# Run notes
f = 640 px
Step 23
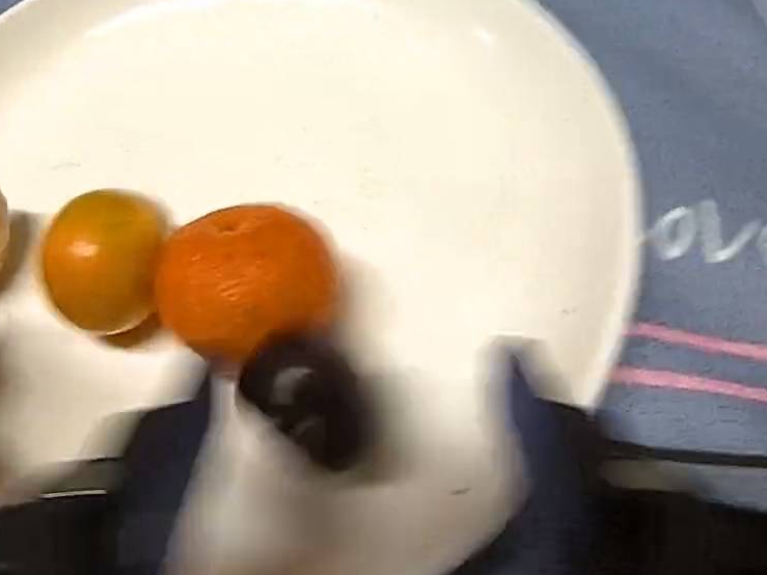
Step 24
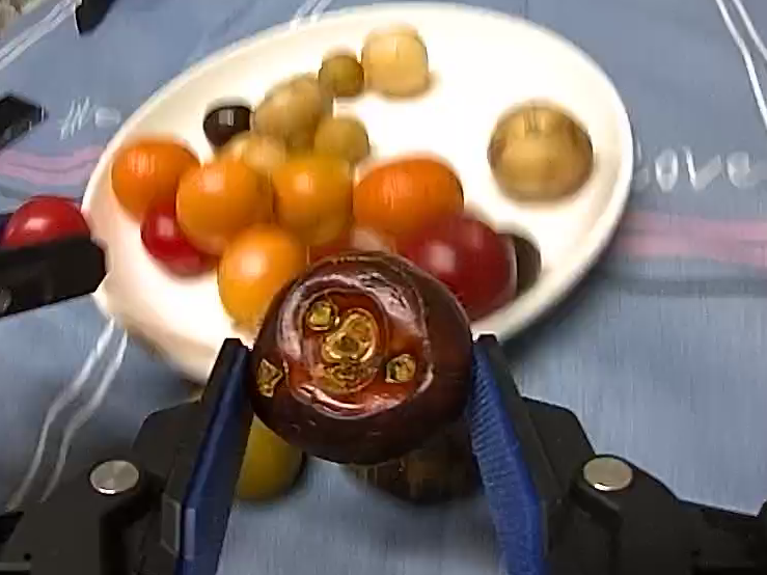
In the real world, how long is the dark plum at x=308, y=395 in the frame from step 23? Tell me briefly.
Somewhere around 3.1 cm.
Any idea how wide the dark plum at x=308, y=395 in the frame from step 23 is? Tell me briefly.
2.1 cm
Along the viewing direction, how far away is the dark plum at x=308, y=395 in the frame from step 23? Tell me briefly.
Somewhere near 12.1 cm.
